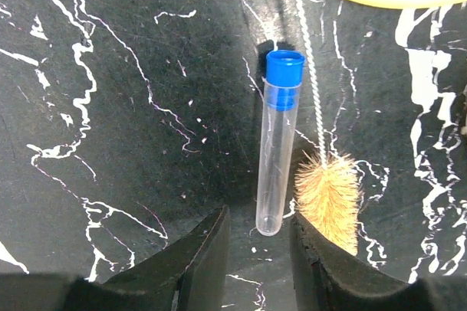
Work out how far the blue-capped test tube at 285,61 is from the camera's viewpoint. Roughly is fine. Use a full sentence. The depth of the blue-capped test tube at 285,61 is 11 centimetres.
